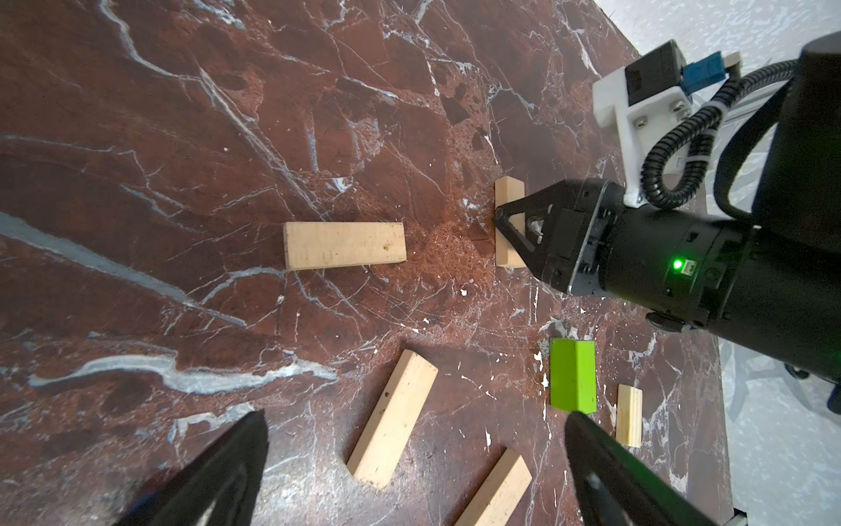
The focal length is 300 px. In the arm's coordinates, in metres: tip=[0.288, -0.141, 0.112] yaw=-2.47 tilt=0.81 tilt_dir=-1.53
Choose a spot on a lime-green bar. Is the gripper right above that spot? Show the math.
Lime-green bar: pixel (570, 355)
Where the gripper would land: (325, 375)
Offset right in the picture: about 0.219 m
Offset up in the picture: about -0.003 m
Picture right, in the arm's axes = (cos(yaw), sin(yaw)) = (cos(-2.47), sin(-2.47)) = (-0.783, -0.622)
Picture up, in the arm's axes = (-sin(yaw), cos(yaw)) = (0.622, -0.783)
Move = offset right * picture right + offset up * picture up = 0.219 * (-0.783, -0.622) + (-0.003) * (0.622, -0.783) = (-0.173, -0.134) m
Target = tip + move = (0.288, -0.141) + (-0.173, -0.134) = (0.115, -0.275) m
Length of the move = sqrt((-0.173)^2 + (-0.134)^2) = 0.219 m
Lined up (within 0.02 m)? 0.219 >= 0.02, so no
